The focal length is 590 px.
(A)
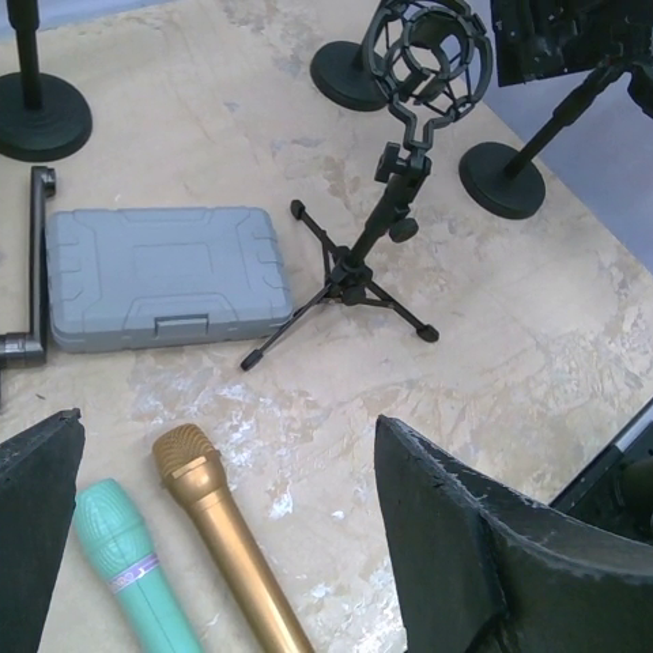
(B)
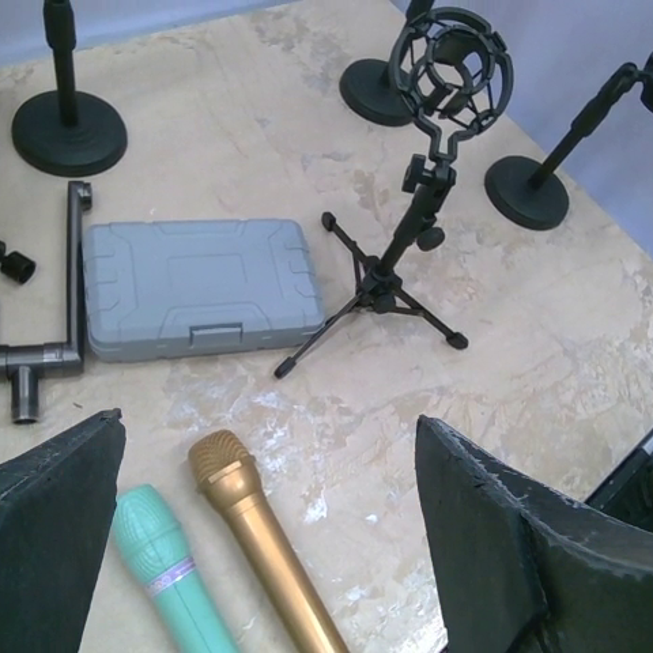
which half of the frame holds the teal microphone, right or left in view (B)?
Left.

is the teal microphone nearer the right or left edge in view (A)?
Left.

